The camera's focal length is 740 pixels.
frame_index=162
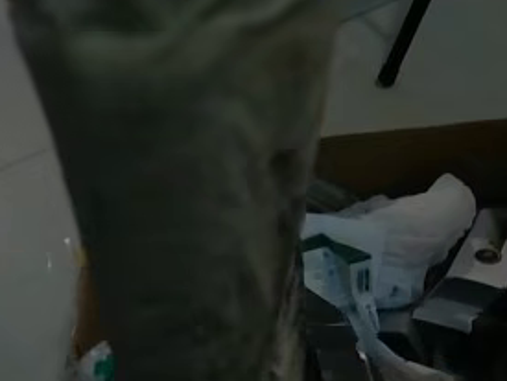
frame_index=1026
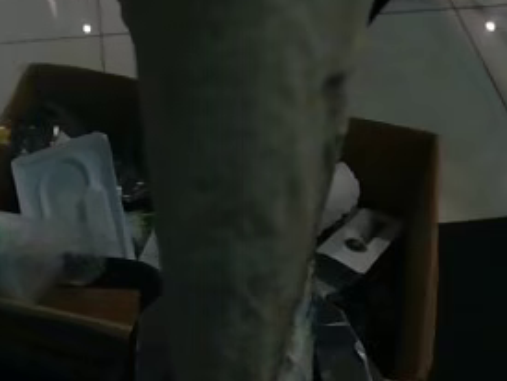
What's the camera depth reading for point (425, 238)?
about 647 millimetres
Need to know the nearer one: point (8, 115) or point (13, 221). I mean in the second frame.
point (13, 221)
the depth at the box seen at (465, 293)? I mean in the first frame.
about 642 millimetres
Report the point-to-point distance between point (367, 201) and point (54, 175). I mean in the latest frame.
about 315 millimetres
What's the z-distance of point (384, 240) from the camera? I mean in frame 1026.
about 719 millimetres
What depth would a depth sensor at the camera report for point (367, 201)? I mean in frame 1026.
about 755 millimetres
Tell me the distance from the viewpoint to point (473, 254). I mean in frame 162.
about 664 millimetres
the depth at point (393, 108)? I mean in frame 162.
about 904 millimetres
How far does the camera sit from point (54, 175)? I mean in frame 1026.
about 660 millimetres
